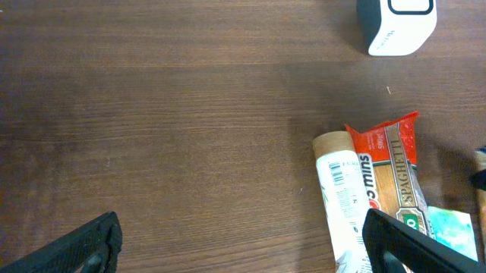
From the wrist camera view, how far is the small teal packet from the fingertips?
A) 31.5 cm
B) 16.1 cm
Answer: A
